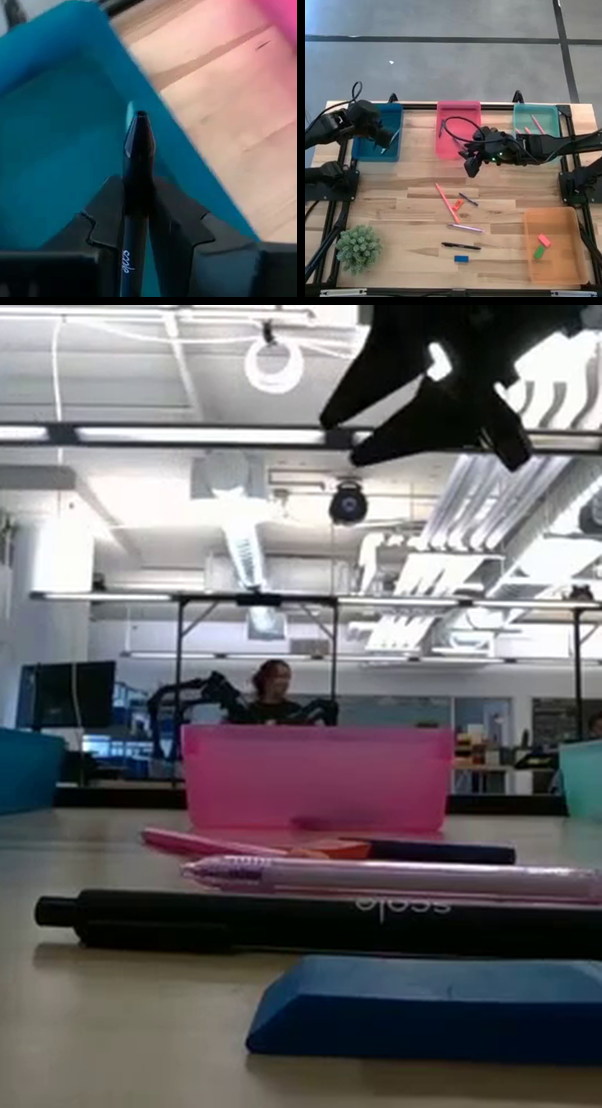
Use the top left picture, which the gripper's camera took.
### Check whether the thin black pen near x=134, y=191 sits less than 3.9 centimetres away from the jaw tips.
Yes.

